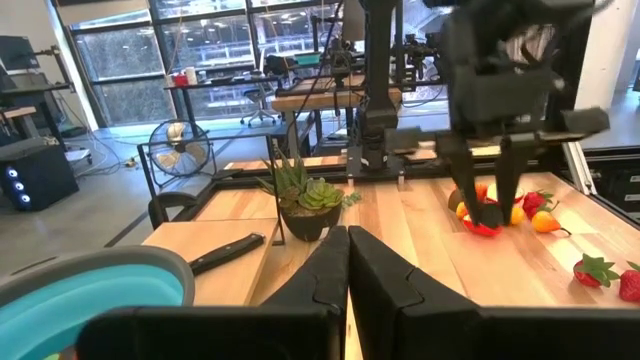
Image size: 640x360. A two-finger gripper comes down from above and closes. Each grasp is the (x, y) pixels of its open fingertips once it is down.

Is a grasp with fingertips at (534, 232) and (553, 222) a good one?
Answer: Yes

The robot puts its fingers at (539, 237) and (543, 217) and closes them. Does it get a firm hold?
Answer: No

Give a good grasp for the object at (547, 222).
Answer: [[529, 222], [559, 233]]

